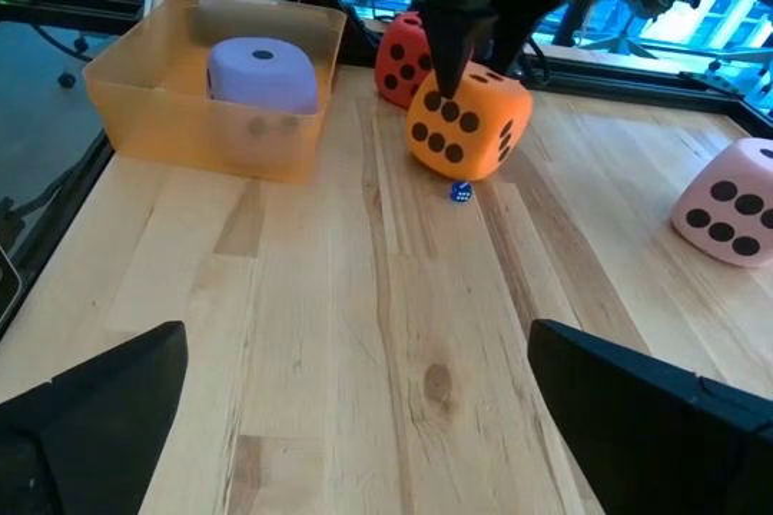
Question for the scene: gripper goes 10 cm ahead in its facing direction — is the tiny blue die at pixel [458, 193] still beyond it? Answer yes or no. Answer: yes
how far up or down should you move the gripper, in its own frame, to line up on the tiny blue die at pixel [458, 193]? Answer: down 3.5 cm
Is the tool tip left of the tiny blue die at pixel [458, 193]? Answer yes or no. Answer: yes
